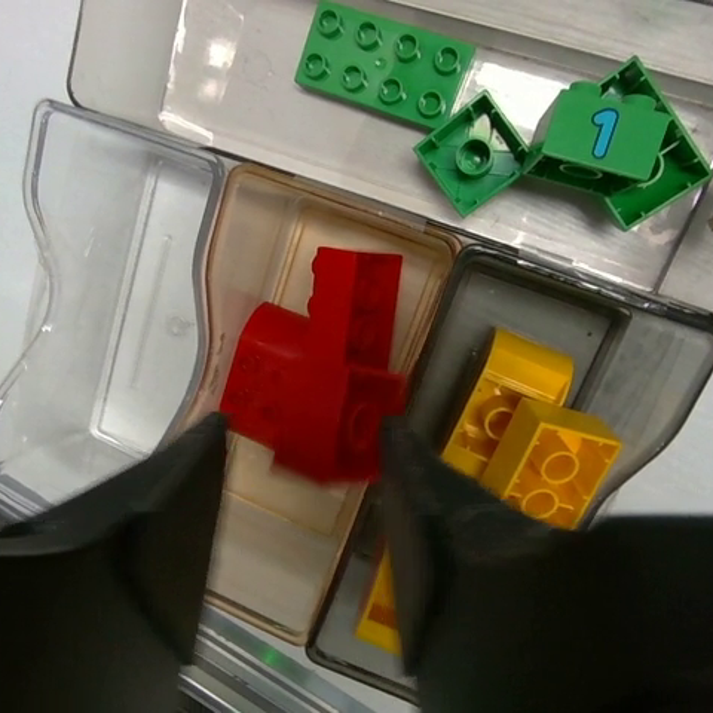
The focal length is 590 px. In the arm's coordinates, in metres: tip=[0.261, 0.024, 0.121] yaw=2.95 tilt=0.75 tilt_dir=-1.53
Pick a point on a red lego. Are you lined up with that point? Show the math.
Red lego: pixel (352, 305)
Going straight down, the gripper lands at: (342, 387)
Error right in the picture ≈ 0.001 m
Error up in the picture ≈ 0.027 m
Picture right, in the arm's axes = (cos(yaw), sin(yaw)) = (cos(2.95), sin(2.95)) = (-0.982, 0.190)
Picture up, in the arm's axes = (-sin(yaw), cos(yaw)) = (-0.190, -0.982)
Move = error right × picture right + error up × picture up = 0.001 × (-0.982, 0.190) + 0.027 × (-0.190, -0.982) = (-0.006, -0.026) m
Target = tip + move = (0.261, 0.024) + (-0.006, -0.026) = (0.255, -0.002) m
Distance to move = √((-0.006)² + (-0.026)²) = 0.027 m
Lined up (within 0.02 m)? 0.027 ≥ 0.02, so no
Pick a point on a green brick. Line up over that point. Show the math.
Green brick: pixel (398, 70)
Going straight down, the gripper lands at: (342, 387)
Error right in the picture ≈ 0.013 m
Error up in the picture ≈ 0.115 m
Picture right, in the arm's axes = (cos(yaw), sin(yaw)) = (cos(2.95), sin(2.95)) = (-0.982, 0.190)
Picture up, in the arm's axes = (-sin(yaw), cos(yaw)) = (-0.190, -0.982)
Move = error right × picture right + error up × picture up = 0.013 × (-0.982, 0.190) + 0.115 × (-0.190, -0.982) = (-0.035, -0.110) m
Target = tip + move = (0.261, 0.024) + (-0.035, -0.110) = (0.226, -0.086) m
Distance to move = √((-0.035)² + (-0.110)²) = 0.115 m
Already lined up (within 0.02 m)? 0.115 ≥ 0.02, so no
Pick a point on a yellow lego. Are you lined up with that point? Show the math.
Yellow lego: pixel (557, 452)
Going straight down, the gripper lands at: (342, 387)
Error right in the picture ≈ 0.073 m
Error up in the picture ≈ -0.021 m
Picture right, in the arm's axes = (cos(yaw), sin(yaw)) = (cos(2.95), sin(2.95)) = (-0.982, 0.190)
Picture up, in the arm's axes = (-sin(yaw), cos(yaw)) = (-0.190, -0.982)
Move = error right × picture right + error up × picture up = 0.073 × (-0.982, 0.190) + (-0.021) × (-0.190, -0.982) = (-0.068, 0.034) m
Target = tip + move = (0.261, 0.024) + (-0.068, 0.034) = (0.193, 0.058) m
Distance to move = √((-0.068)² + 0.034²) = 0.076 m
Lined up (within 0.02 m)? 0.076 ≥ 0.02, so no
